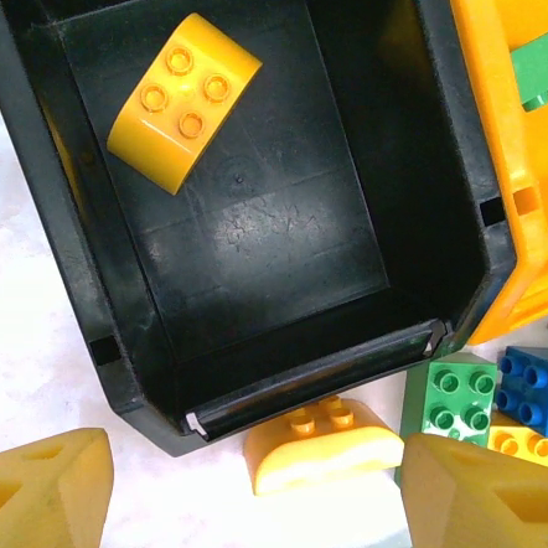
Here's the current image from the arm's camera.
From the viewpoint of this photo, the yellow lego at (200, 75) is 0.18 m away.
To grasp the yellow lego at (200, 75), the gripper must open about 0.03 m.
Lengthwise, the yellow lego at (200, 75) comes in at around 0.06 m.
